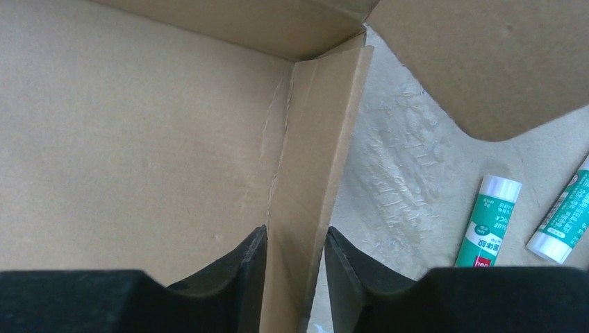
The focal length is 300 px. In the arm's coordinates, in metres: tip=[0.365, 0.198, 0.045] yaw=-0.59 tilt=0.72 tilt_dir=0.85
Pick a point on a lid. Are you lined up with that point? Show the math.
Lid: at (544, 245)
Spot straight below the gripper: (296, 223)
Gap right in the image ≈ 0.156 m
Gap up in the image ≈ -0.023 m
Image right, in the arm's axes = (cos(yaw), sin(yaw)) = (cos(-0.59), sin(-0.59)) = (0.831, -0.556)
Image up, in the arm's axes = (-sin(yaw), cos(yaw)) = (0.556, 0.831)
Move = gap right × image right + gap up × image up = 0.156 × (0.831, -0.556) + (-0.023) × (0.556, 0.831) = (0.117, -0.106) m
Target = tip + move = (0.365, 0.198) + (0.117, -0.106) = (0.482, 0.092) m
Length of the move = √(0.117² + (-0.106)²) = 0.158 m
Lined up (within 0.02 m)? 0.158 ≥ 0.02, so no
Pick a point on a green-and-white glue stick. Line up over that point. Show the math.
Green-and-white glue stick: at (499, 190)
Spot straight below the gripper: (296, 223)
Gap right in the image ≈ 0.120 m
Gap up in the image ≈ 0.013 m
Image right, in the arm's axes = (cos(yaw), sin(yaw)) = (cos(-0.59), sin(-0.59)) = (0.831, -0.556)
Image up, in the arm's axes = (-sin(yaw), cos(yaw)) = (0.556, 0.831)
Move = gap right × image right + gap up × image up = 0.120 × (0.831, -0.556) + 0.013 × (0.556, 0.831) = (0.107, -0.056) m
Target = tip + move = (0.365, 0.198) + (0.107, -0.056) = (0.472, 0.142) m
Length of the move = √(0.107² + (-0.056)²) = 0.121 m
Lined up to begin with (within 0.02 m)? 0.121 ≥ 0.02, so no
